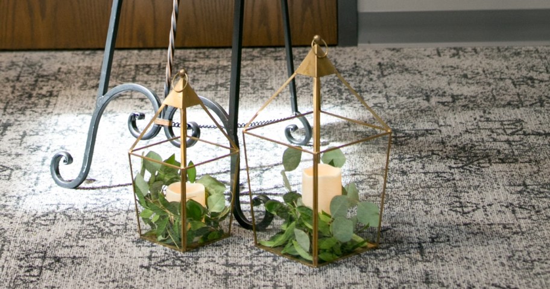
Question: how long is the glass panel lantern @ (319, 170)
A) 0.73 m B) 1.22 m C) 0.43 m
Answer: C)

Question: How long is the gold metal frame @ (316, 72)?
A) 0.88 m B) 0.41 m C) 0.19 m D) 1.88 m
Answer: B)

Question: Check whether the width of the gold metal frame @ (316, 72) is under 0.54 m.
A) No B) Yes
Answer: B)

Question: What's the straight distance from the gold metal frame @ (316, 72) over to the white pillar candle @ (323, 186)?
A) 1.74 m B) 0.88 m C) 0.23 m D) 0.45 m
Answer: C)

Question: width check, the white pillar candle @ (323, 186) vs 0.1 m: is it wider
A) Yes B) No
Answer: B)

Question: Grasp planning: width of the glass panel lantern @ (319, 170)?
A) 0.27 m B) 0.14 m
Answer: A)

